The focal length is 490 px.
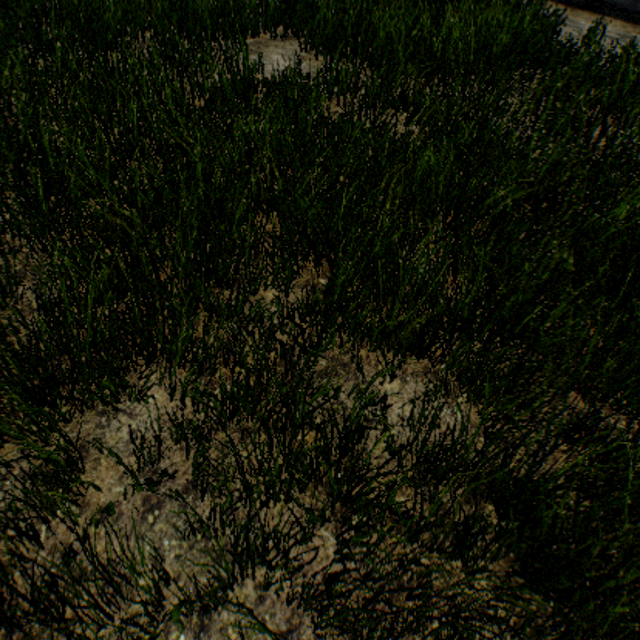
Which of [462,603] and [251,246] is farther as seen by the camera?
[251,246]

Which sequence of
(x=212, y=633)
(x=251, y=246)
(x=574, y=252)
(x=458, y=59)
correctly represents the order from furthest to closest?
1. (x=458, y=59)
2. (x=574, y=252)
3. (x=251, y=246)
4. (x=212, y=633)

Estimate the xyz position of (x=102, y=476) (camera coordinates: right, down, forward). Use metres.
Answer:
(-1.10, 0.78, 2.46)

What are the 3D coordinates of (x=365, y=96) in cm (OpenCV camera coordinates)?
(46, -236, 510)

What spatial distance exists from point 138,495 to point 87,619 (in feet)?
1.72

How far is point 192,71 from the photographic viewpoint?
509 centimetres

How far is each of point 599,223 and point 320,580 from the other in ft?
9.42

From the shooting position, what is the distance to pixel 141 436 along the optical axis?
8.10 feet

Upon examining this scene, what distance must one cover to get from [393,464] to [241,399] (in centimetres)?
87

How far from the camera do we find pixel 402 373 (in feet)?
10.3

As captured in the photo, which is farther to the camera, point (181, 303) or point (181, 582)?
point (181, 303)

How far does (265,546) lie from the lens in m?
2.26

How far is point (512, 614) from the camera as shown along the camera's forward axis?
2.27 m

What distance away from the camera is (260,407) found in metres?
2.65

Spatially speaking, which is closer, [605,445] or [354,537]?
[354,537]

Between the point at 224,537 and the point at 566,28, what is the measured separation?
29.5 feet

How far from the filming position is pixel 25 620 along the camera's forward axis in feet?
6.05

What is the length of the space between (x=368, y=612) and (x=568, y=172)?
3552mm

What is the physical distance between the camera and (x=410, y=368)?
10.4ft

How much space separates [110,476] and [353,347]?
155cm

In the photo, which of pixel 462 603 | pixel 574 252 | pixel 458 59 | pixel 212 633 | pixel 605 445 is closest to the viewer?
pixel 212 633

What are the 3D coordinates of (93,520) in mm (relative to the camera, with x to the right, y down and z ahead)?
(-932, 810, 1999)

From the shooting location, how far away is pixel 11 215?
3068 millimetres
